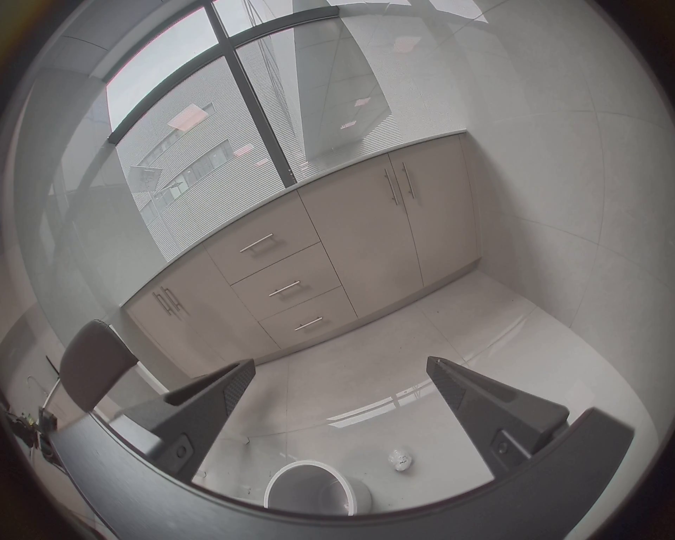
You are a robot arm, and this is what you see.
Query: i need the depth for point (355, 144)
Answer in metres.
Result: ~1.050 m
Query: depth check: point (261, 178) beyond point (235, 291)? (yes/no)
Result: Yes
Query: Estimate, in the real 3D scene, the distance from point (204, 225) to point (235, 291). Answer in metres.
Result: ~0.725 m
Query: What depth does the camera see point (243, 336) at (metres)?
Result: ~0.851 m
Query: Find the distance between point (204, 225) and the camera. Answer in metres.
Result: ~1.090 m
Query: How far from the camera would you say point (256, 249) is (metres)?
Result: ~0.686 m
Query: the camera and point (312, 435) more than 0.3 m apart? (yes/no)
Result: Yes
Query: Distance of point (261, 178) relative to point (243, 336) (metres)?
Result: ~0.944 m
